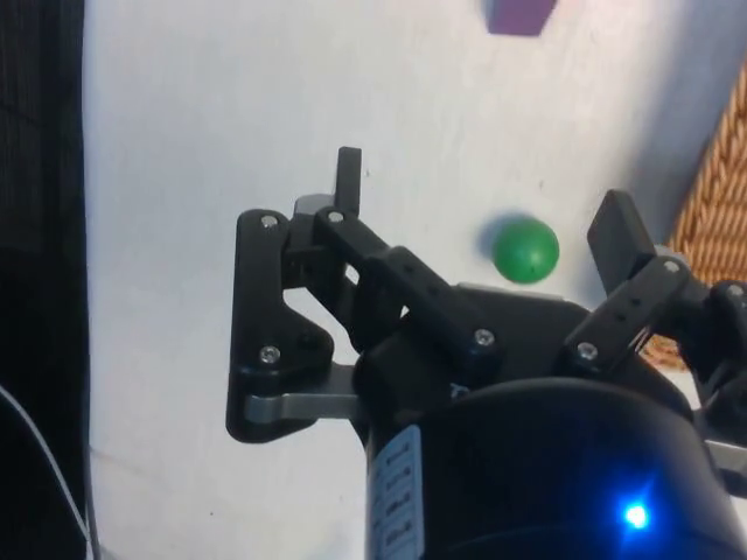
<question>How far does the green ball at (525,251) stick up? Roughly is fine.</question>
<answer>Around 4 centimeters</answer>
